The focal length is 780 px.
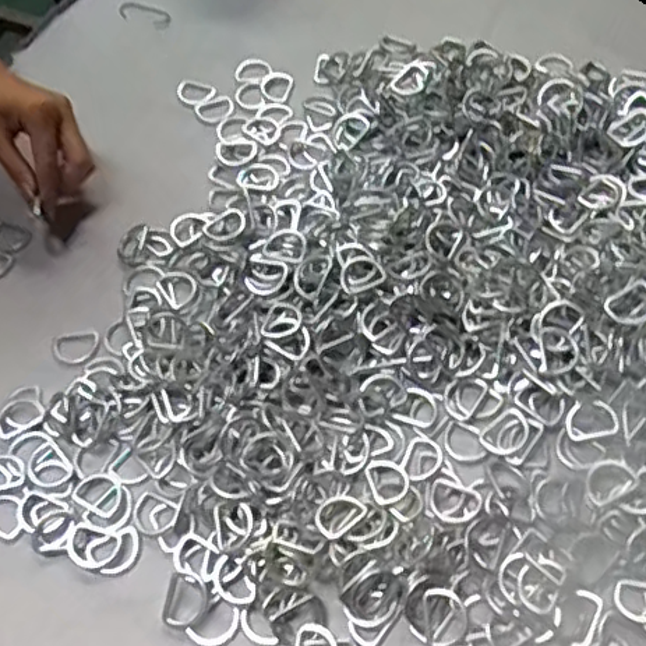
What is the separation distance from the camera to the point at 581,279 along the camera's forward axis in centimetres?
52.6

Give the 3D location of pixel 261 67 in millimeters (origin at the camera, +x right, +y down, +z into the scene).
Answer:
(-52, -217, 683)

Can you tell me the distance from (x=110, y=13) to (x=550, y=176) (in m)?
0.420

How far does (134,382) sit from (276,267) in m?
0.128

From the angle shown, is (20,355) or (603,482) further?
(20,355)

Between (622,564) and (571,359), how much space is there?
135 mm

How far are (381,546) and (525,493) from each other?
0.099 meters

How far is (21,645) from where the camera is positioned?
18.23 inches

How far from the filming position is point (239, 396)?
510 millimetres

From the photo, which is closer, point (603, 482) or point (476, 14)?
point (603, 482)

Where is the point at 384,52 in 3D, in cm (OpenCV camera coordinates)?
(5.4, -23.4, 68.9)

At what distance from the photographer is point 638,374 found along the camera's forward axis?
50.2 centimetres

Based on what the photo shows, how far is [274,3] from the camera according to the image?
750 millimetres

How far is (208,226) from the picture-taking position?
0.595 metres

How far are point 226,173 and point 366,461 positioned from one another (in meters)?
0.272

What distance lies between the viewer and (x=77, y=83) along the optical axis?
0.698m

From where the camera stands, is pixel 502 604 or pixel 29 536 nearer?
pixel 502 604

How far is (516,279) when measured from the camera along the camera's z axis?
533mm

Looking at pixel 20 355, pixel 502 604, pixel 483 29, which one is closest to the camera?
pixel 502 604

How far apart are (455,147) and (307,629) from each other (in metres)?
0.376

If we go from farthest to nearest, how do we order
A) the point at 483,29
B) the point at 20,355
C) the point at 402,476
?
1. the point at 483,29
2. the point at 20,355
3. the point at 402,476

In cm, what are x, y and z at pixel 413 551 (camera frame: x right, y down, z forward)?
(5.5, 13.8, 45.6)

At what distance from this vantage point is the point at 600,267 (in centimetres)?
53.5
